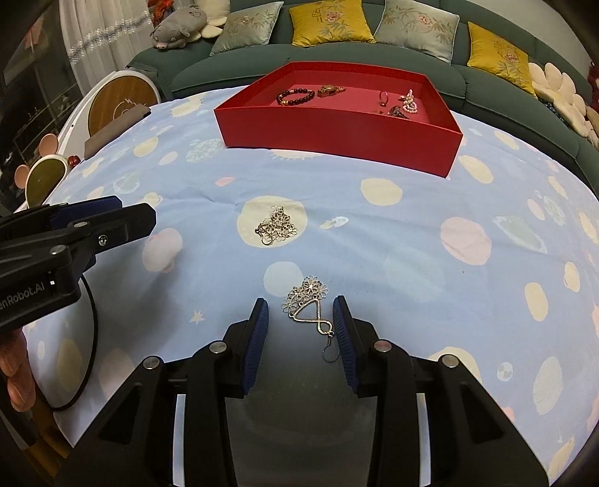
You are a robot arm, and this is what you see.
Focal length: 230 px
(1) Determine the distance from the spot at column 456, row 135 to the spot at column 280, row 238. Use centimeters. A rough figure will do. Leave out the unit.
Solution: 17
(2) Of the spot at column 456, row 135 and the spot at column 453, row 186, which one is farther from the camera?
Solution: spot at column 453, row 186
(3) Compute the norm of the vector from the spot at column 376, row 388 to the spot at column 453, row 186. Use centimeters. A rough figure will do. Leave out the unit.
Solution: 19
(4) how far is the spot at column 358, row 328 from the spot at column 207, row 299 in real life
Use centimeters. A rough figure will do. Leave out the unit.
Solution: 9
